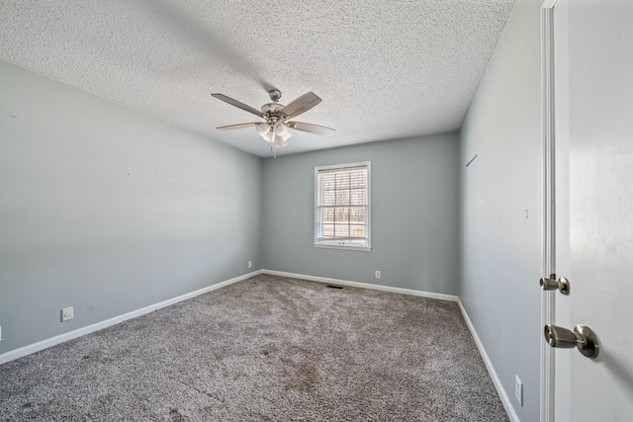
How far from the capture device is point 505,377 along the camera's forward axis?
1472 mm

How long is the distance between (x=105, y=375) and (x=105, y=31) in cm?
252

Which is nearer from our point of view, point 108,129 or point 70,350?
point 70,350

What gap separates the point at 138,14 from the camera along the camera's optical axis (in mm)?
1461

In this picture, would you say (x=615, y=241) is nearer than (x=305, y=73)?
Yes

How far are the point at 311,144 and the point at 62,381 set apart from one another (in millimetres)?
3743

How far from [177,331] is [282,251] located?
2365mm

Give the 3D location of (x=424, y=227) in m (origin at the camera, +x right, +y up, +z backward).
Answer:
(1.66, -0.26, -3.52)

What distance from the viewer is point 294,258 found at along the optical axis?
4.49 metres

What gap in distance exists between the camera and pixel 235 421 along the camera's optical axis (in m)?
1.38

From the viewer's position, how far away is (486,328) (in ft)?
6.23

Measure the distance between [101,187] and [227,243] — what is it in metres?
1.95

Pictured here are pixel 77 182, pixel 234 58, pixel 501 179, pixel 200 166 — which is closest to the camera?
pixel 501 179

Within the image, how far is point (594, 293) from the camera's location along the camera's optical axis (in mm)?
554

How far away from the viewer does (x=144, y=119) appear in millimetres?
2857

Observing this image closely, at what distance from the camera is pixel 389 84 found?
2.19 meters

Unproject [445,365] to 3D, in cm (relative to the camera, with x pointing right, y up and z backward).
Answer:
(106, -127, -188)

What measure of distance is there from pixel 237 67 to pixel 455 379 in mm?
3024

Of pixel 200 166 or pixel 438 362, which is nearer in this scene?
pixel 438 362

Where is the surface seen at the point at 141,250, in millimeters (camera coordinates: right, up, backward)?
(-2159, -489, -2834)

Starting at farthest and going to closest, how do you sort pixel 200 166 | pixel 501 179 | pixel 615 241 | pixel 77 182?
pixel 200 166 > pixel 77 182 > pixel 501 179 > pixel 615 241

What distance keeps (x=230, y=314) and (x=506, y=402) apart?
104 inches

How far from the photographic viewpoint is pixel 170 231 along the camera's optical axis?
3166mm
